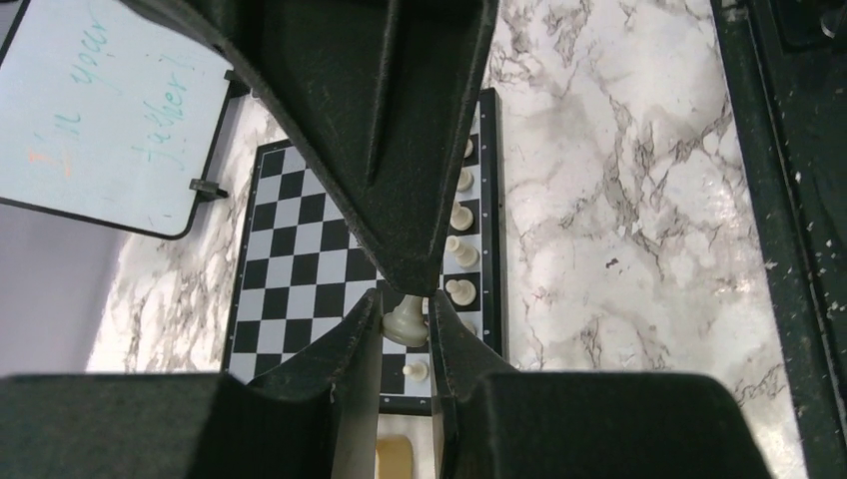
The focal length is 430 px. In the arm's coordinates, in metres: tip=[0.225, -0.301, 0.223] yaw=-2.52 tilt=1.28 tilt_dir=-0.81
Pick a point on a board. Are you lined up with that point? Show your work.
Board: at (291, 259)
Where the gripper would land, going straight down: (534, 361)
Offset right in the picture: about -0.224 m
Offset up in the picture: about 0.108 m
Picture right, in the arm's axes = (cos(yaw), sin(yaw)) = (cos(-2.52), sin(-2.52)) = (-0.813, -0.582)
Picture up, in the arm's axes = (-sin(yaw), cos(yaw)) = (0.582, -0.813)
Move = offset right * picture right + offset up * picture up = -0.224 * (-0.813, -0.582) + 0.108 * (0.582, -0.813) = (0.245, 0.043) m
New position = tip + move = (0.225, -0.301) + (0.245, 0.043) = (0.470, -0.258) m
Distance to move = sqrt(0.245^2 + 0.043^2) = 0.249 m
Lined up (within 0.02 m)? 0.249 >= 0.02, so no
